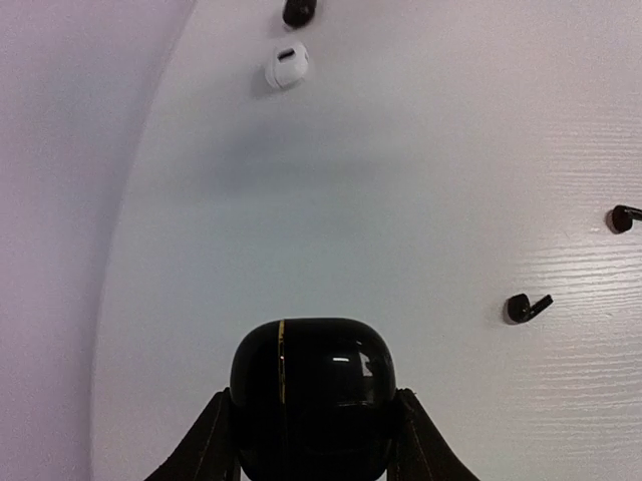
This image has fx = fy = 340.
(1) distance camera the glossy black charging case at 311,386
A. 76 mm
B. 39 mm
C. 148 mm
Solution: A
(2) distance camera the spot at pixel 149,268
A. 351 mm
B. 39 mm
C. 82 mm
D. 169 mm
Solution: A
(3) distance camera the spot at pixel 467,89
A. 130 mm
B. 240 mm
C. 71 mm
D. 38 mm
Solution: B
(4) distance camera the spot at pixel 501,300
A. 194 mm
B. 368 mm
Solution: A
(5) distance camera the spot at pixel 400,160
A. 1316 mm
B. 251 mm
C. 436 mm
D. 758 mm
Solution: B
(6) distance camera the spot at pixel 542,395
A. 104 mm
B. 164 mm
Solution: B
